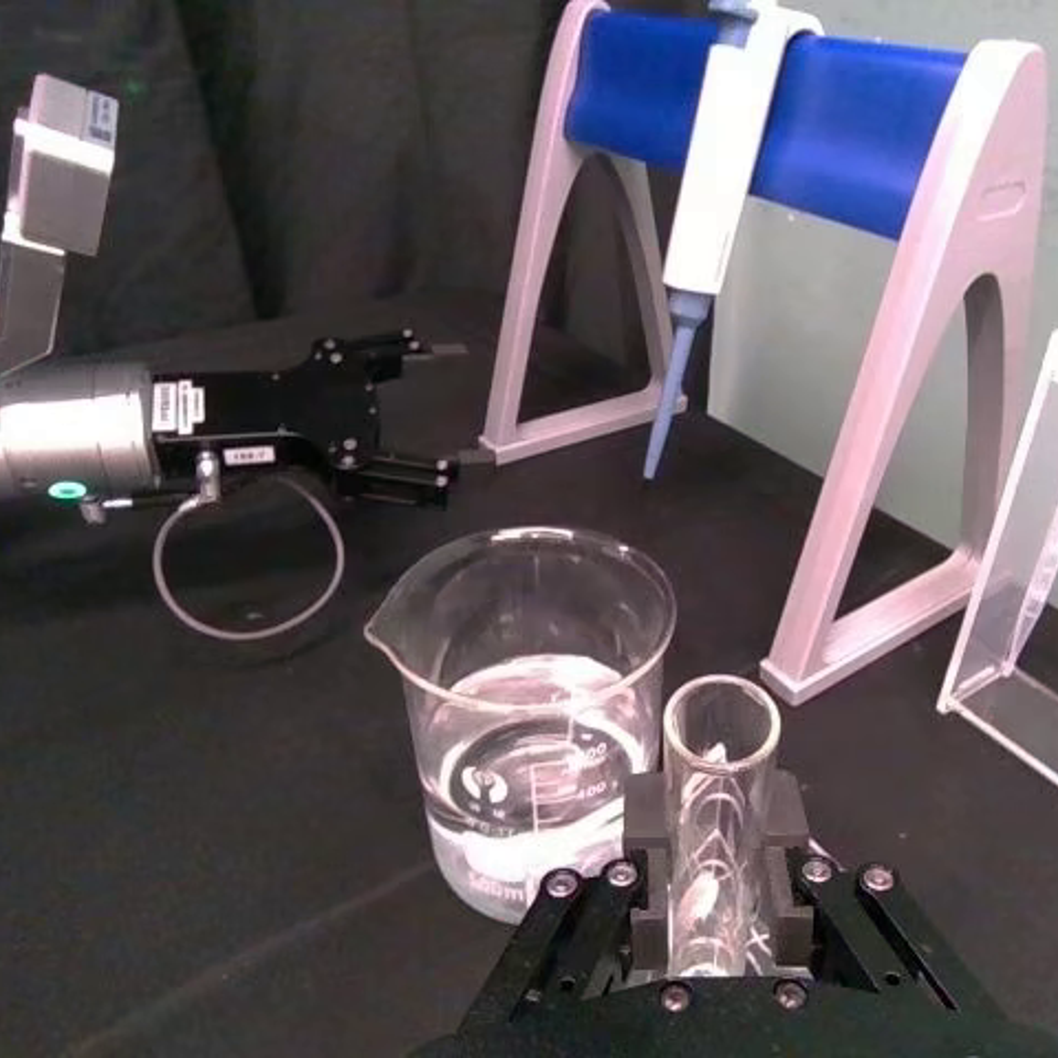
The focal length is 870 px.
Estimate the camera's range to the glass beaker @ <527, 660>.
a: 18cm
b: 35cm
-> b
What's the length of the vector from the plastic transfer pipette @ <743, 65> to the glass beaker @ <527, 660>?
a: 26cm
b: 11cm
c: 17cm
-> a
